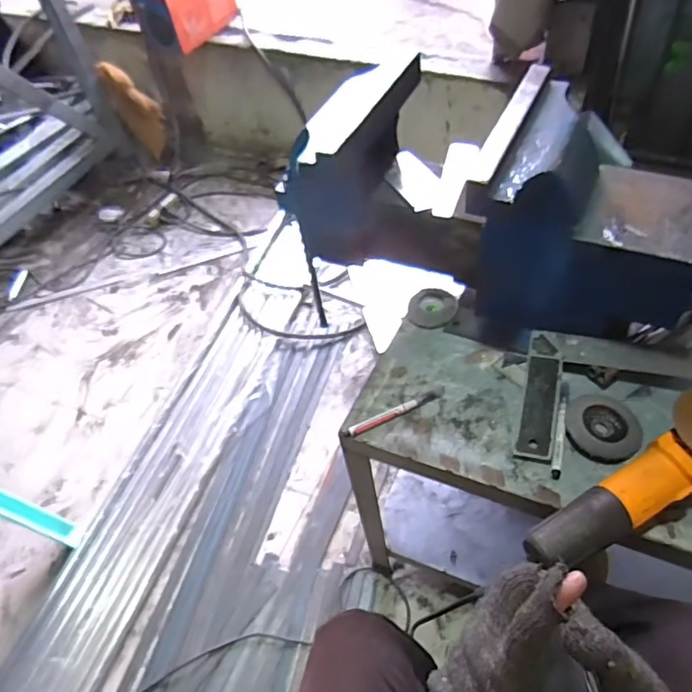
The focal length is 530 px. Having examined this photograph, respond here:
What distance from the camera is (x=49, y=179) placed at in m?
1.807

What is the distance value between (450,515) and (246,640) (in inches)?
18.87

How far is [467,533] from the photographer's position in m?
0.946

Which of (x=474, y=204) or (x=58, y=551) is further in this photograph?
(x=58, y=551)

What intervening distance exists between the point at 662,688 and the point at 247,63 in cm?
206.3

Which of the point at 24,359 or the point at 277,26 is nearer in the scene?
the point at 24,359

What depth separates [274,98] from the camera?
199.1 centimetres

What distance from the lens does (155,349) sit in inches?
61.73

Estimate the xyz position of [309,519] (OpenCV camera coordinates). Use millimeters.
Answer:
(-78, 395, 1162)

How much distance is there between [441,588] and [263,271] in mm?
1075

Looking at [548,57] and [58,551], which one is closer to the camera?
[58,551]

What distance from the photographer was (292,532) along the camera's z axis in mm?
1145

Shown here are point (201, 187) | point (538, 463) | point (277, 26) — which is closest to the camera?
point (538, 463)

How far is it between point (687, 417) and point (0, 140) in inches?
91.30

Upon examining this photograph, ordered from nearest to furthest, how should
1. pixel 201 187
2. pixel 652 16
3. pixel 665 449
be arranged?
pixel 665 449 < pixel 652 16 < pixel 201 187

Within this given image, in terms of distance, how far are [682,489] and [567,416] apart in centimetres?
15.4

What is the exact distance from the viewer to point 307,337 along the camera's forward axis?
4.961ft

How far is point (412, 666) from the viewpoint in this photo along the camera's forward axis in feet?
1.784

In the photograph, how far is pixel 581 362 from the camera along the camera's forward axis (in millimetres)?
670

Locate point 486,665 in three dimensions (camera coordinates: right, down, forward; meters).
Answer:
(0.097, 0.221, 0.332)

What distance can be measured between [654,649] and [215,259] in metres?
1.592

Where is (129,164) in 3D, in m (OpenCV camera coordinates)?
(-0.786, -0.654, 2.159)

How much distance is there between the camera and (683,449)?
1.692 ft
